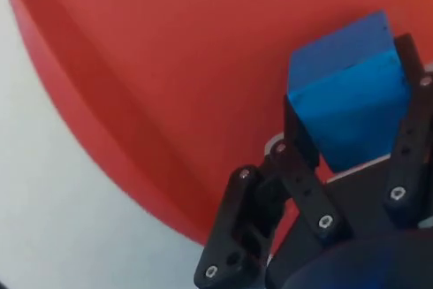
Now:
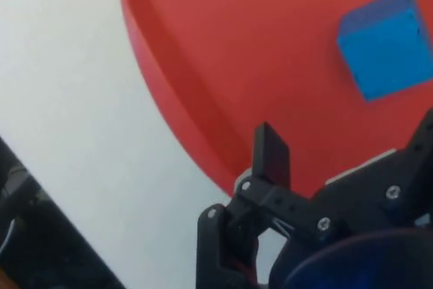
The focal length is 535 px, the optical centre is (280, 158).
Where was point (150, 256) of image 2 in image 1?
[73, 284]
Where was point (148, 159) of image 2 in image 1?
[61, 177]
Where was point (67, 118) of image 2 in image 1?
out of view
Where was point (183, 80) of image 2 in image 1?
[99, 86]
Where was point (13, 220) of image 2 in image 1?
out of view
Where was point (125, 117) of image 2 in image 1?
[25, 128]
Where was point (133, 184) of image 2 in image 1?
[44, 205]
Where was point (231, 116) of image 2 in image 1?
[167, 126]
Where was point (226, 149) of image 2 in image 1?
[161, 169]
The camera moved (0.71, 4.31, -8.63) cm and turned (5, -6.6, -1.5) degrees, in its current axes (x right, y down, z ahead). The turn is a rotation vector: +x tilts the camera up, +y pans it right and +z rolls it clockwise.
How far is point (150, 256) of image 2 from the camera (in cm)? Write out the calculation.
Match in image 1: (73, 284)
Lens distortion: small
Without the rotation = (73, 284) rotated by (-5, 6.6, 1.5) degrees = (133, 324)
Parallax in y = 324 - 256 = 68 px
Pixels from centre = 324 - 158 = 166 px
Depth = (focal length * move down - pixels from centre * move ahead) / parallax = (535 * 4.31 - 166 * (-8.63)) / 68 = (2305.85 - (-1432.58)) / 68 = 3738.43 / 68 = 55.0 cm
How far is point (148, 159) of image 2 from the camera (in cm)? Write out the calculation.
Match in image 1: (61, 177)
Lens distortion: small
Without the rotation = (61, 177) rotated by (-5, 6.6, 1.5) degrees = (128, 218)
Parallax in y = 218 - 159 = 59 px
Pixels from centre = 218 - 158 = 60 px
Depth = (focal length * move down - pixels from centre * move ahead) / parallax = (535 * 4.31 - 60 * (-8.63)) / 59 = (2305.85 - (-517.8)) / 59 = 2823.65 / 59 = 47.9 cm
